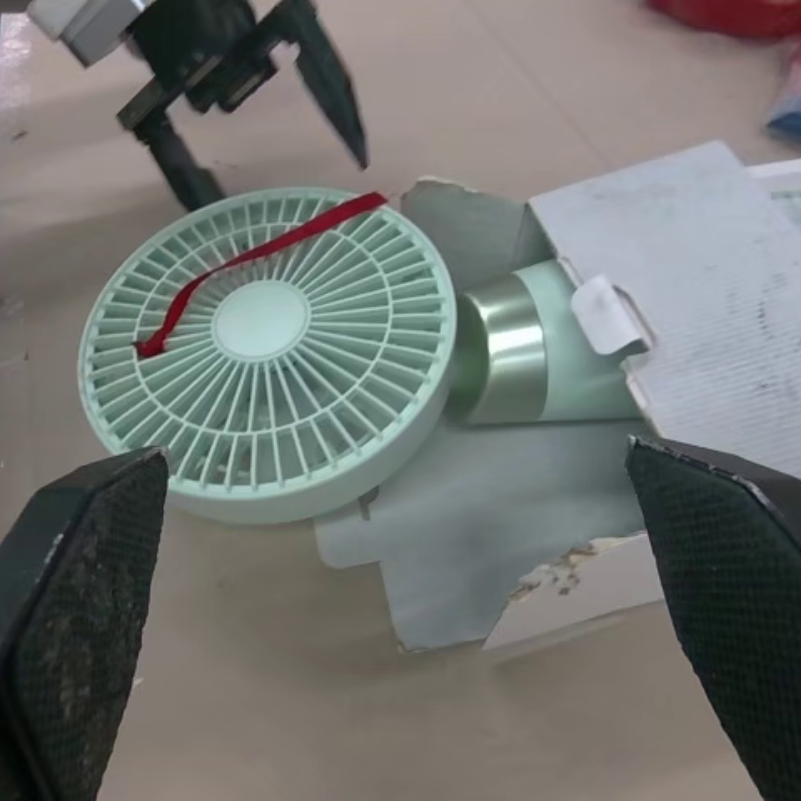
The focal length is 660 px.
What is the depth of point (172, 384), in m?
0.219
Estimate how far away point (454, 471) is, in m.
0.271
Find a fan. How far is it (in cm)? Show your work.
Pixel: (294, 391)
Endpoints: (80, 356), (449, 356)
Apparent size = 449 - 80 = 369 px
Actual size ~ 13.0 cm
Distance = focal length * actual size / apparent size = 660 * 13.0 / 369 = 23.3 cm
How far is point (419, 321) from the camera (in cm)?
21.5
